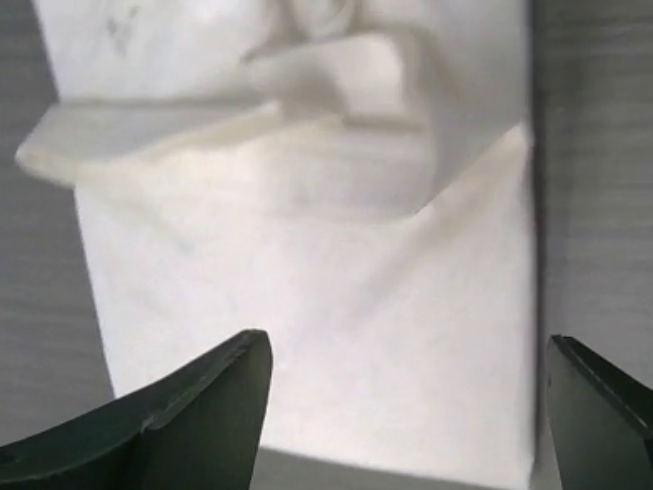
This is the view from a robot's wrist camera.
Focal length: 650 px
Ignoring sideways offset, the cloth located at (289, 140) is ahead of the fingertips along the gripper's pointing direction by 13.4 cm.
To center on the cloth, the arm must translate left.
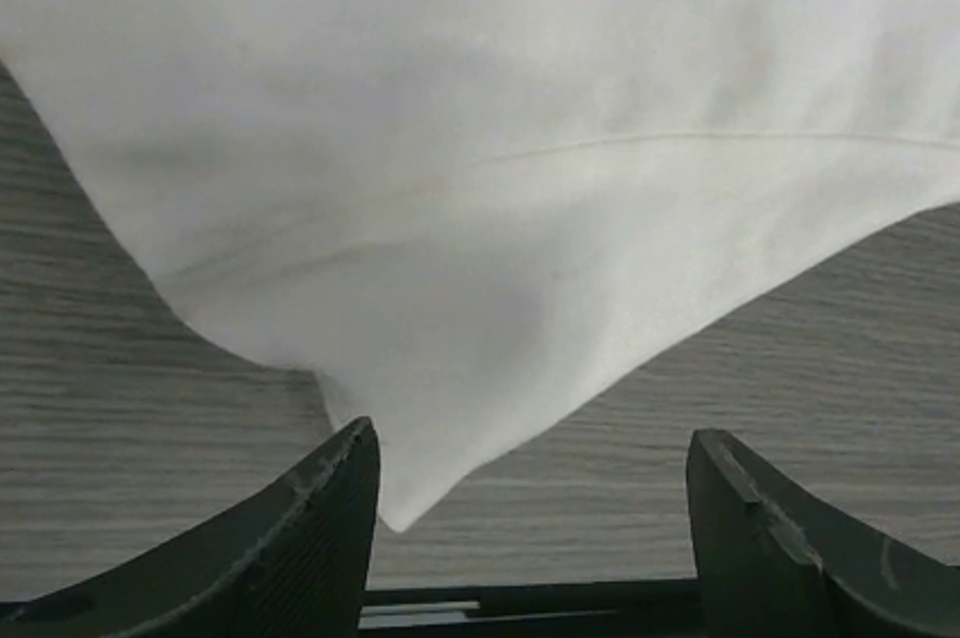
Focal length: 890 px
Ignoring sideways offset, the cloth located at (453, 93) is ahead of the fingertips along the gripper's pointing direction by 5.6 cm.
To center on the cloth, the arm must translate left.
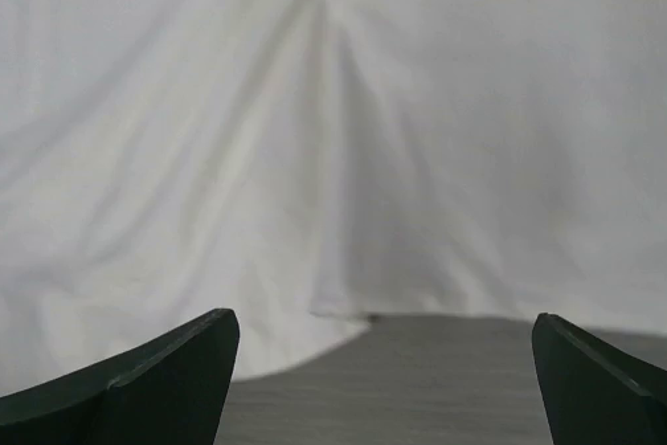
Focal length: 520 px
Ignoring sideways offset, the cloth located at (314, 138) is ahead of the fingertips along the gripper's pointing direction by 14.0 cm.
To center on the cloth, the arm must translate left.
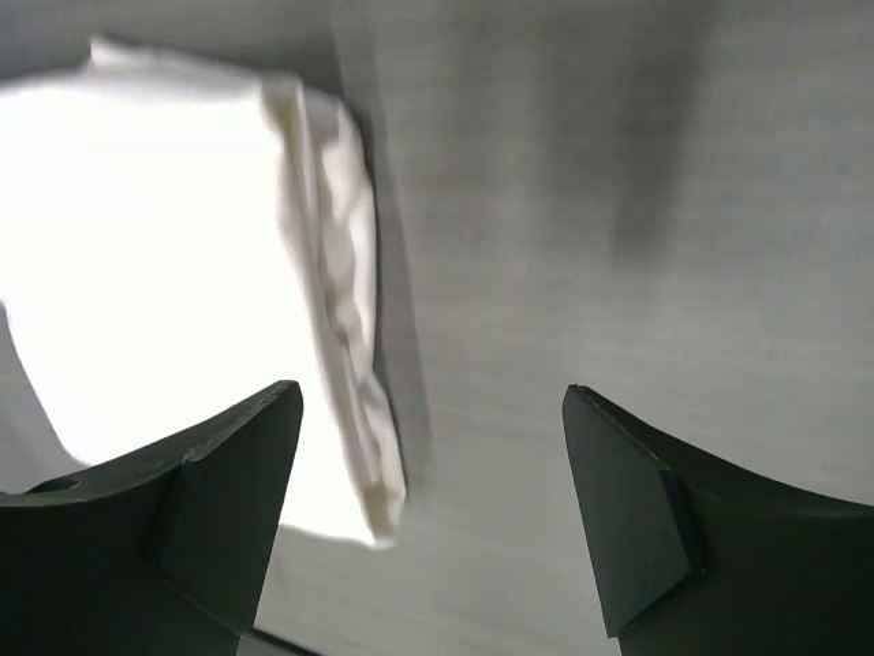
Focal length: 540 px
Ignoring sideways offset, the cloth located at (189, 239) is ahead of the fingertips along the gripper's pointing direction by 7.8 cm.
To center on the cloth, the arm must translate left.
